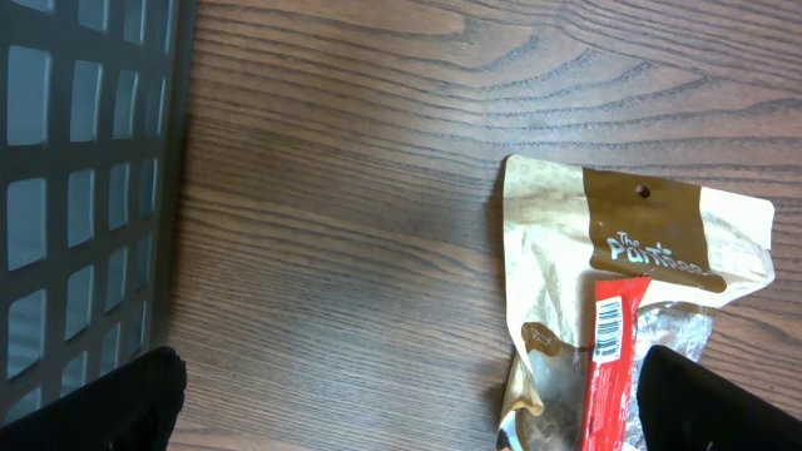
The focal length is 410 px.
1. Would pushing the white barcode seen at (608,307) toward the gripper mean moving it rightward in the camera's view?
no
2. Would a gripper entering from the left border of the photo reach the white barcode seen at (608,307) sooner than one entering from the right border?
no
